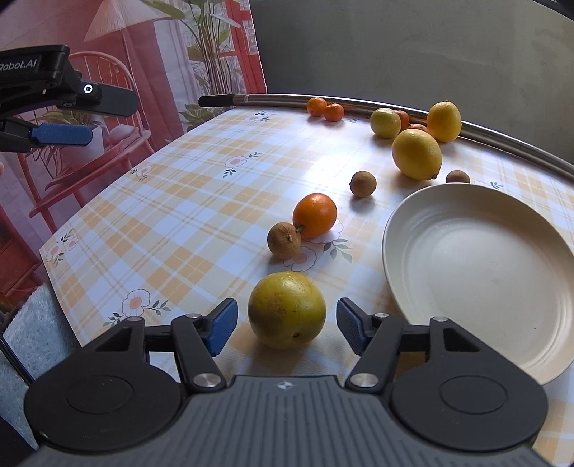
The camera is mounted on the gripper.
Query: To bring the cream plate at column 402, row 230 to the middle of the view, should the image content be dragged right or left?
[A] right
[B] left
Result: [B]
Query: To hold on to the part of the cream plate at column 402, row 230 with a single half-width crop, which side should I cut away, left or right?
[A] left
[B] right
Result: [A]
